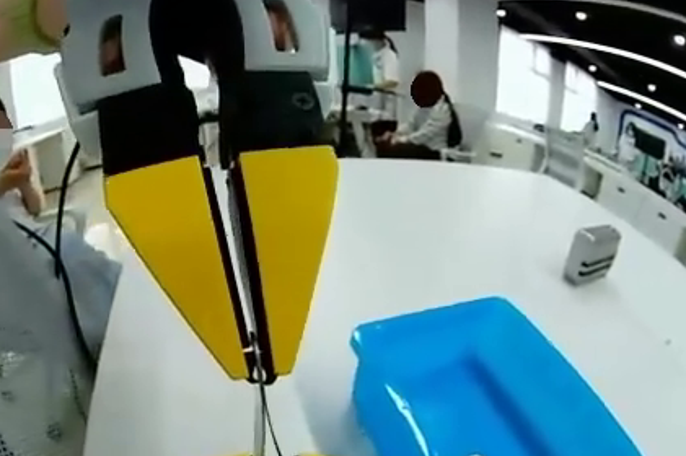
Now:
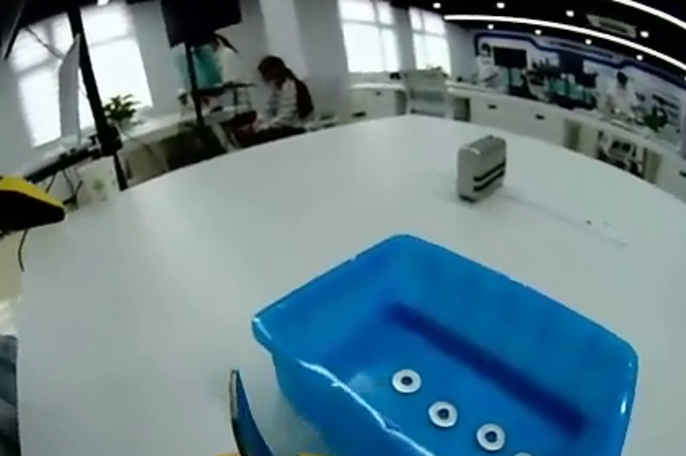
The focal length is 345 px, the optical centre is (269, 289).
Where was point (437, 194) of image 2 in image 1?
[544, 267]
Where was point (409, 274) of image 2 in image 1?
[495, 335]
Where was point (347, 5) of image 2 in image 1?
[509, 42]
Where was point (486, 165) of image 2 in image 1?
[596, 253]
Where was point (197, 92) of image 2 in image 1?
[348, 86]
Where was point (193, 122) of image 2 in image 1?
[336, 115]
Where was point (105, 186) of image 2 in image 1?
hidden
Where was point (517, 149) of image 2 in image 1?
[630, 245]
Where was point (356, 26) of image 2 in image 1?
[512, 66]
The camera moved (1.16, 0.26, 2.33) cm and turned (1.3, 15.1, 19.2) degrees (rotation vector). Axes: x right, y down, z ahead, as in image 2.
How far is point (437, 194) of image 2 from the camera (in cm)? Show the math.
Same point in image 1: (544, 267)
Lens distortion: too large to triangulate
Depth ≈ 38.7 cm
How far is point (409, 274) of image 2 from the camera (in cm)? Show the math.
Same point in image 1: (495, 335)
Lens distortion: too large to triangulate
Depth ≈ 20.5 cm
